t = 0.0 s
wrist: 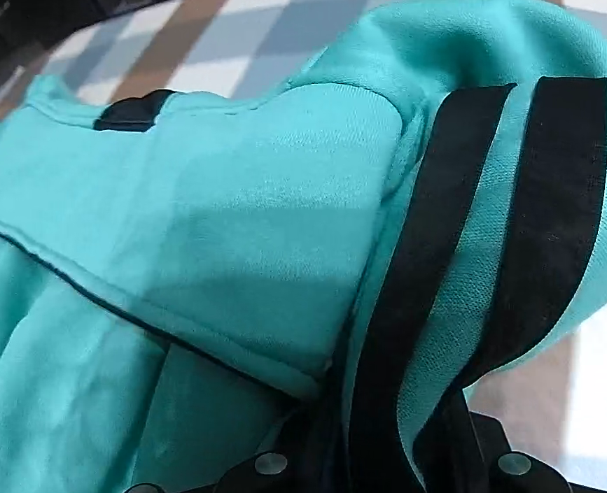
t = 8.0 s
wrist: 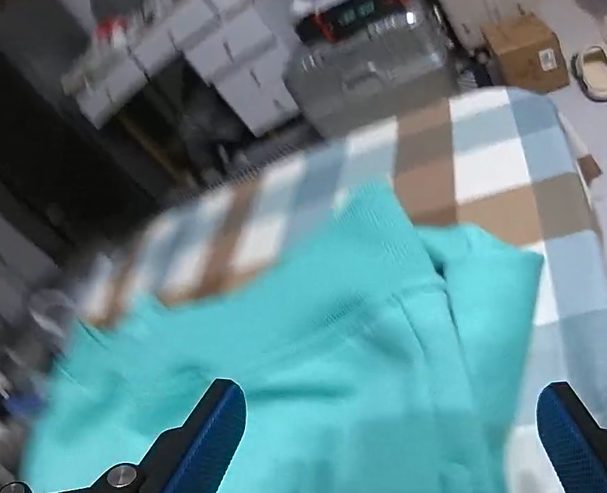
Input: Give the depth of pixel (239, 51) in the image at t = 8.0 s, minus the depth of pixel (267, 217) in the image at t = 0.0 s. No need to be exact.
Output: 121 cm
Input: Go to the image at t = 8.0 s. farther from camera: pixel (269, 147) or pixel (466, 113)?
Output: Pixel (269, 147)
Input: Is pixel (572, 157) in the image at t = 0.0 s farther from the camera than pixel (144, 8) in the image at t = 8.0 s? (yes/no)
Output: No
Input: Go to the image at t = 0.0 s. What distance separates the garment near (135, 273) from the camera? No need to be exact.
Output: 13 cm
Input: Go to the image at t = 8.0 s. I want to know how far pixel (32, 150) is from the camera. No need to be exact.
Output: 186 cm
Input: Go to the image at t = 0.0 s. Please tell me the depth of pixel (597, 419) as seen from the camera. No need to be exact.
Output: 11 cm
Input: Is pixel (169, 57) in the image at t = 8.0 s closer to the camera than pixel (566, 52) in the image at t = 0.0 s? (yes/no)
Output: No
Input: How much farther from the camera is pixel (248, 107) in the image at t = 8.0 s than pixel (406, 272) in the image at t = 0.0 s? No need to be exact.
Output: 141 cm
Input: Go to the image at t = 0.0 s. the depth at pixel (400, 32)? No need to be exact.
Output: 13 cm
